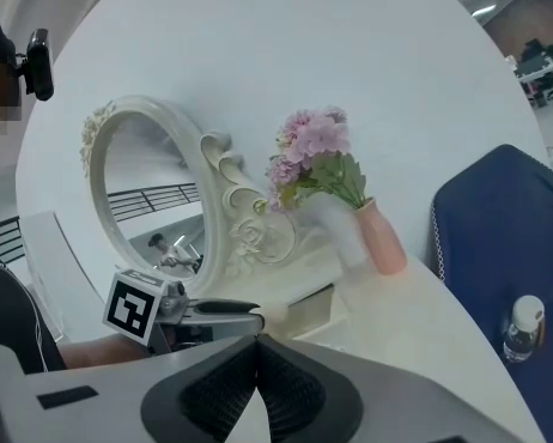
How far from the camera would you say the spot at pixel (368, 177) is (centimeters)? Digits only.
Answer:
34.3
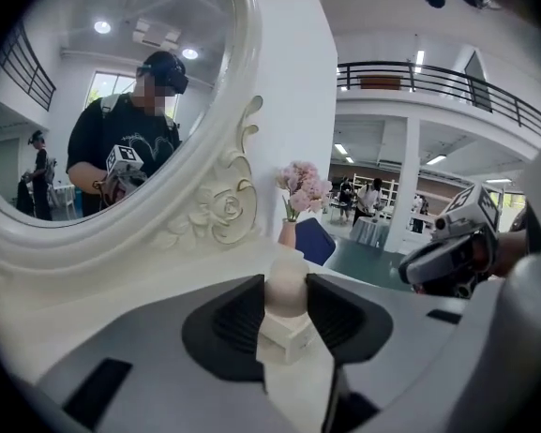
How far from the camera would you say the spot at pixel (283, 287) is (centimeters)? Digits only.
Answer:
9.8
